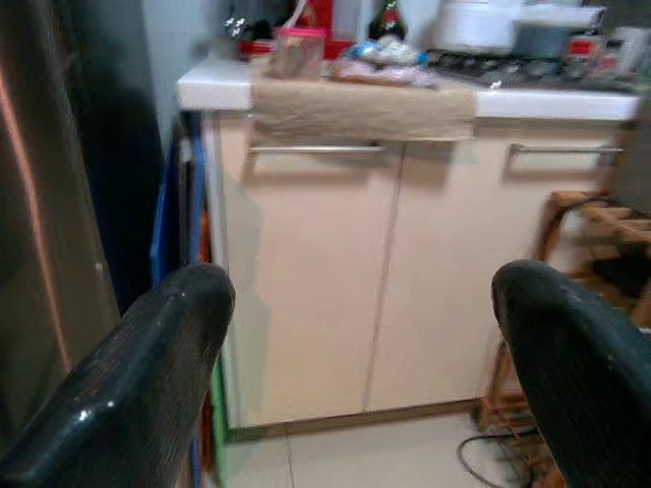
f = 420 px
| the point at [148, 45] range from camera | 91.5 cm |
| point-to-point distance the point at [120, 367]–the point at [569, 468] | 7.7 cm |
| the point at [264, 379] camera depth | 80.1 cm |
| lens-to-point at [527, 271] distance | 9.0 cm |
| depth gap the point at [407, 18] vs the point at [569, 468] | 94.4 cm |
